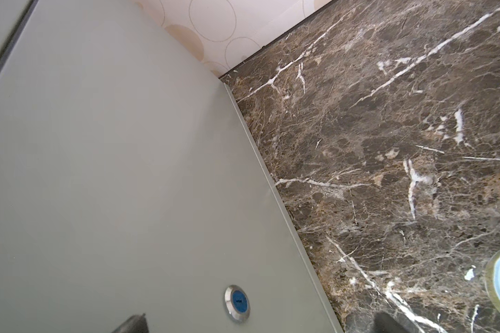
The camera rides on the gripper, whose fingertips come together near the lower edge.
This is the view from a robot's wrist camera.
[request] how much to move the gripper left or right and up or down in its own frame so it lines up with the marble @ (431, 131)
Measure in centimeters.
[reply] 21.2 centimeters to the right; 2.3 centimeters up
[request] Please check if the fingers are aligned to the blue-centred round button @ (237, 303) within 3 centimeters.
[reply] no
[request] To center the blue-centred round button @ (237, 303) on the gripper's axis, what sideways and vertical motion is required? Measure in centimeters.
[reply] 1.5 centimeters to the left; 6.0 centimeters down
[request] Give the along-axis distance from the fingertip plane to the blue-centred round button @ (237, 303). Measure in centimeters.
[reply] roughly 6.0 centimeters
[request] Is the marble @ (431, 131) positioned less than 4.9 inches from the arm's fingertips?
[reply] no
